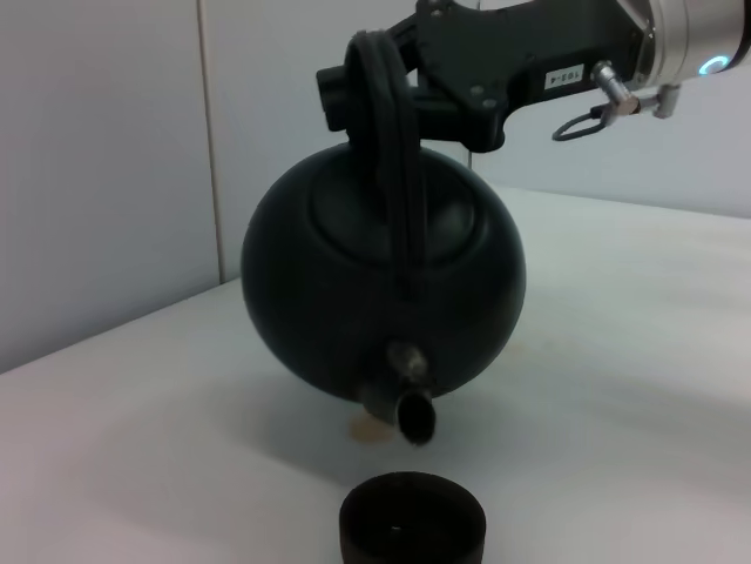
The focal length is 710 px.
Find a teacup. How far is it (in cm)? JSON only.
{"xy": [410, 530], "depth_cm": 27.8}
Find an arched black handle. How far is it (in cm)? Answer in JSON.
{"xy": [392, 129], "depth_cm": 24.3}
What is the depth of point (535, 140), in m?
0.791
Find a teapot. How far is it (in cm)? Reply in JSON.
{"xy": [383, 275], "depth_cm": 26.1}
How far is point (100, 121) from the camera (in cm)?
43.9
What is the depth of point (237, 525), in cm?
29.1
